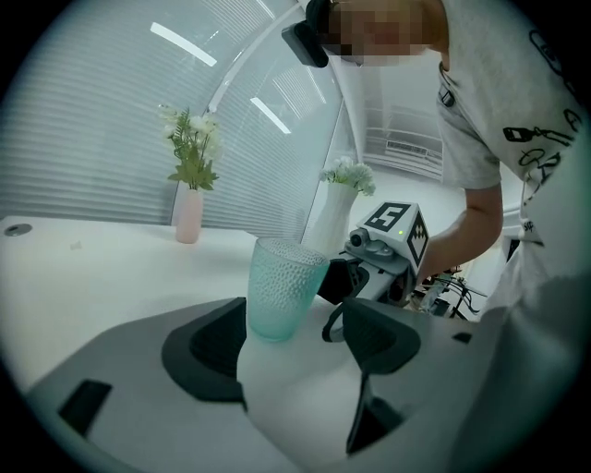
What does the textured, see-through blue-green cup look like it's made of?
Glass or clear plastic
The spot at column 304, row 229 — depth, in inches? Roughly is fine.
53 inches
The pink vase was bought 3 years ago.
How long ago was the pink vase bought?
3 years ago
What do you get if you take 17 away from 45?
28
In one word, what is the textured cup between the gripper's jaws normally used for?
Drinking
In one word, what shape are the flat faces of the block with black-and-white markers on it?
Square
